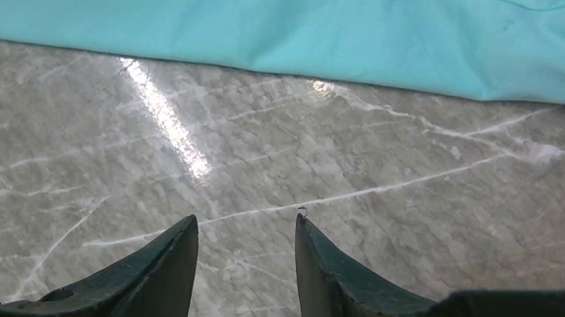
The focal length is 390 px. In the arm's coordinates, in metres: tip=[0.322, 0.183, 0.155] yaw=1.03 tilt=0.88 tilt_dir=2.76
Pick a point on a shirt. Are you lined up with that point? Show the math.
Shirt: pixel (280, 4)
Spot straight below the gripper: (290, 200)
Error right in the picture ≈ -0.005 m
Error up in the picture ≈ 0.140 m
Picture right, in the arm's axes = (cos(yaw), sin(yaw)) = (cos(1.03), sin(1.03)) = (0.515, 0.857)
Picture up, in the arm's axes = (-sin(yaw), cos(yaw)) = (-0.857, 0.515)
Move = error right × picture right + error up × picture up = -0.005 × (0.515, 0.857) + 0.140 × (-0.857, 0.515) = (-0.123, 0.068) m
Target = tip + move = (0.322, 0.183) + (-0.123, 0.068) = (0.199, 0.251) m
Distance to move = √((-0.123)² + 0.068²) = 0.141 m
Lined up (within 0.02 m)? 0.141 ≥ 0.02, so no
